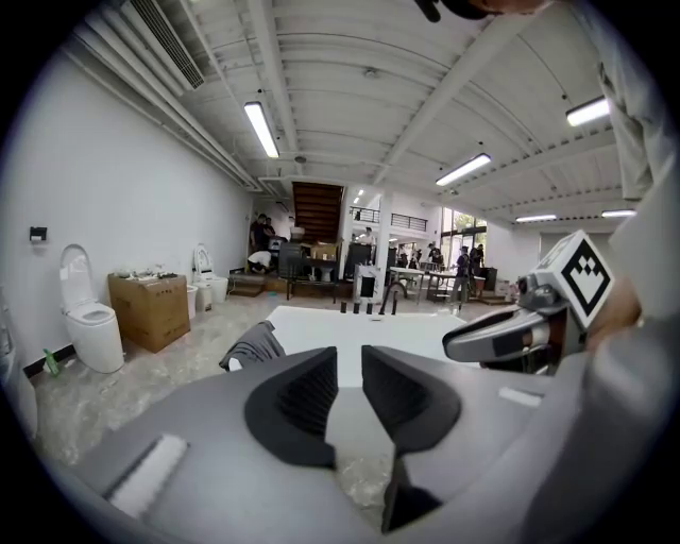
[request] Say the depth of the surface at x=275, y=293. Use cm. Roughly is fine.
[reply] 326 cm.
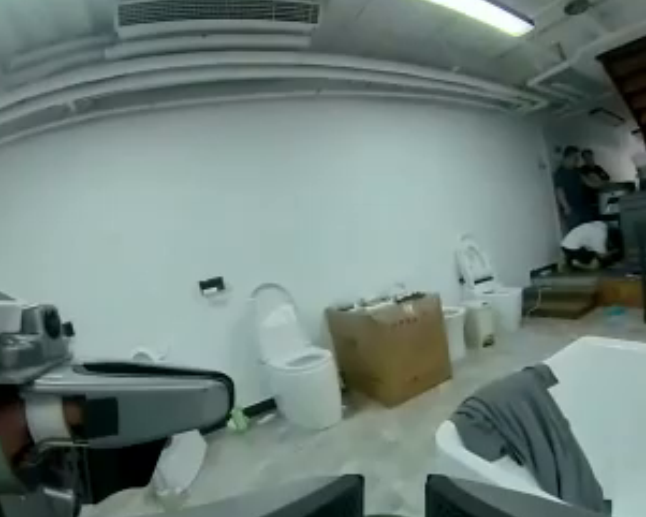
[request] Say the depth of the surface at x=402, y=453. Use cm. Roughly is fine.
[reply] 136 cm.
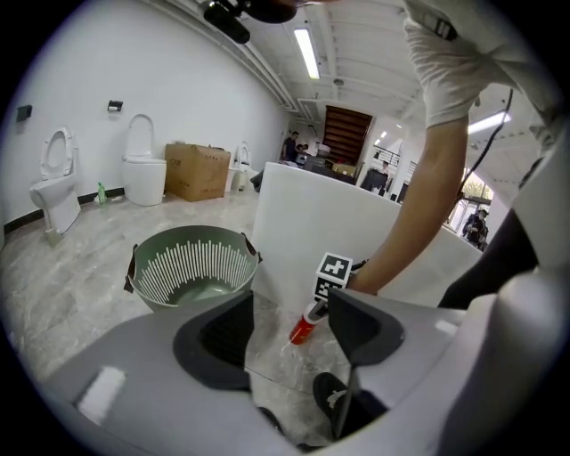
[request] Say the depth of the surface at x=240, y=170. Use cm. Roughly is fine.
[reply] 224 cm.
